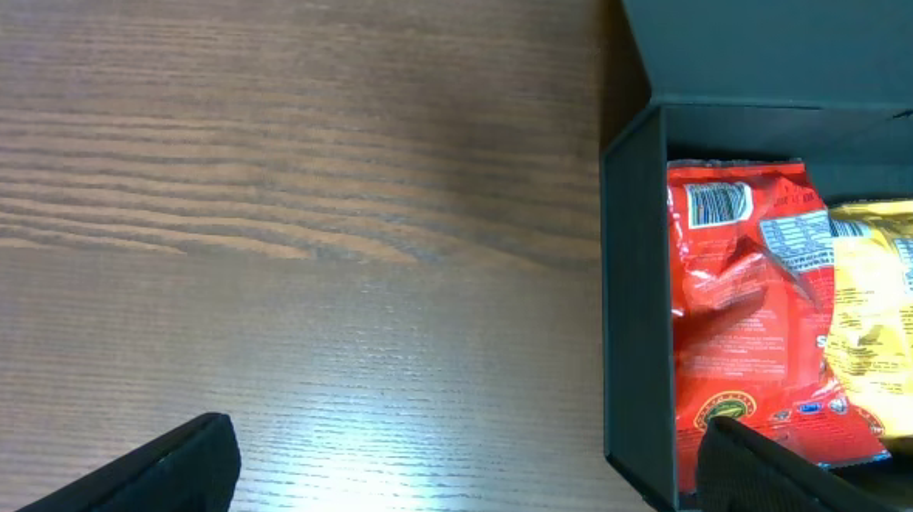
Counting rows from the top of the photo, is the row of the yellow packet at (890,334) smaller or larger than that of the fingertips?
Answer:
smaller
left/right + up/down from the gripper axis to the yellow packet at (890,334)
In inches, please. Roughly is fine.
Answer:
9 inches to the right, then 3 inches down
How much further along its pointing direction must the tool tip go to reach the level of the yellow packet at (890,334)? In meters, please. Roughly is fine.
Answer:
0.14 meters
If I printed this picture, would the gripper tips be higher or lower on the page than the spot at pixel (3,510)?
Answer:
higher
